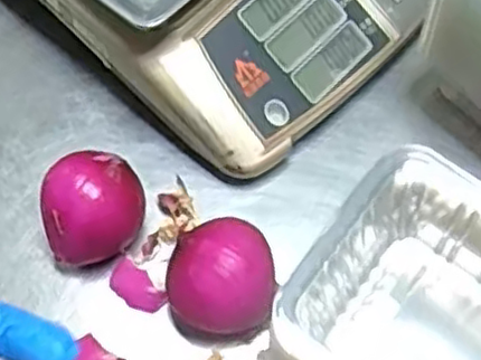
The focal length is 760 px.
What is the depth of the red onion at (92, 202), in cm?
50.6
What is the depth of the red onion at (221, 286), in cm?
48.0
